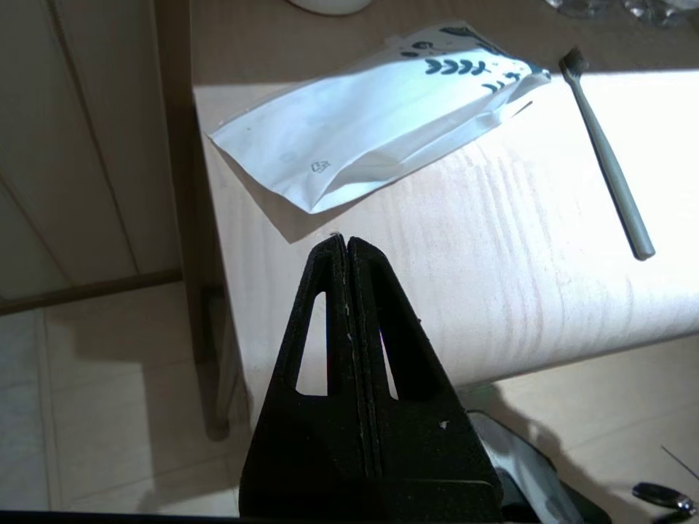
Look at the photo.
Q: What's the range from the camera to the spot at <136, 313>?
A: 41.6 inches
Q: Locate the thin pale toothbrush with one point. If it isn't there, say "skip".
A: <606, 157>
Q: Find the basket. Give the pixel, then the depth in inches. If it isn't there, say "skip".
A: skip
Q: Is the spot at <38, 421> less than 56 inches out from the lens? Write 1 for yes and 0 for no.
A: 1
